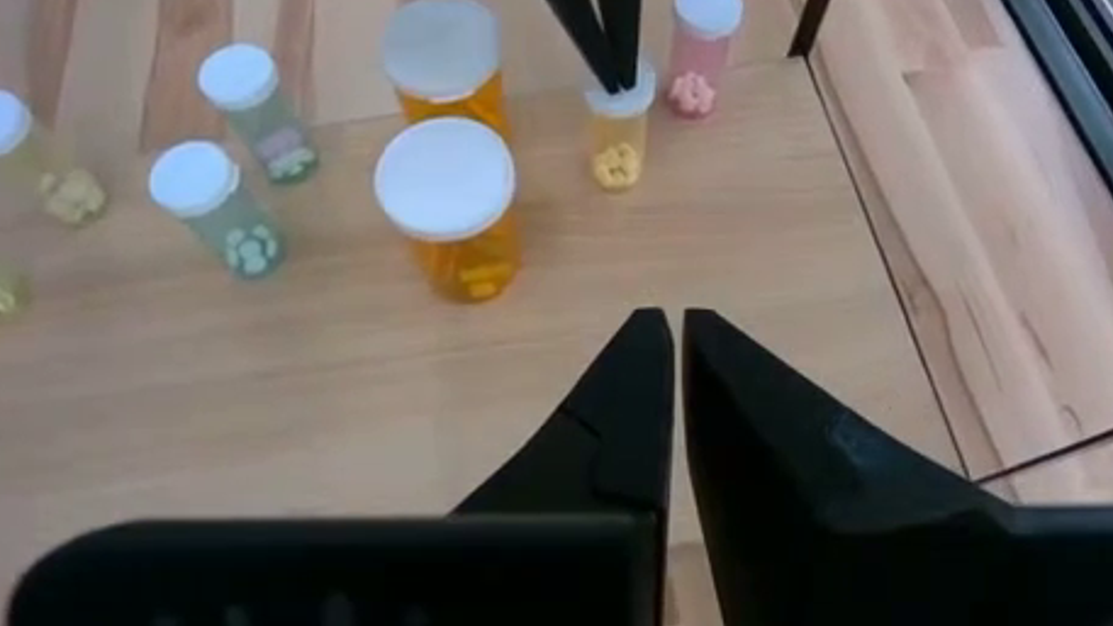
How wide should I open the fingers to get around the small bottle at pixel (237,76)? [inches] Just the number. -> 0.9
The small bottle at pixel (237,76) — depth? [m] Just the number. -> 0.283
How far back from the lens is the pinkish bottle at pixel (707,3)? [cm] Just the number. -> 30.2
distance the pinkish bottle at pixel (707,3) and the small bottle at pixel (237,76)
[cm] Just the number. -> 17.4
